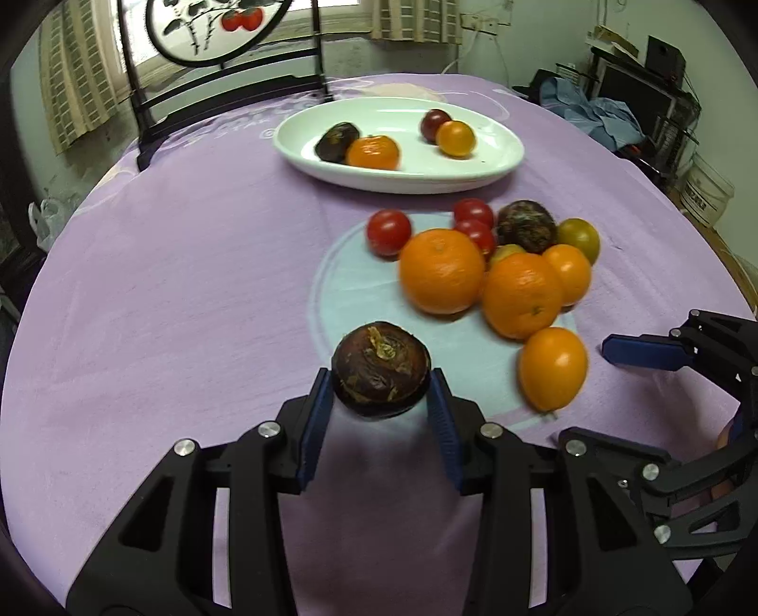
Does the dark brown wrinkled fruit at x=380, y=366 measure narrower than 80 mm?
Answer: yes
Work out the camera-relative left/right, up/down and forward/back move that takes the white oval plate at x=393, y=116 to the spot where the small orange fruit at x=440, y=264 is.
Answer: 10 mm to the right / 224 mm down / 192 mm back
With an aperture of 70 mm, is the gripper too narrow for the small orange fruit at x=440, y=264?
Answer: no
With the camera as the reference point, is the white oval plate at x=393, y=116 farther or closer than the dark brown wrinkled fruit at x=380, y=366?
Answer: farther
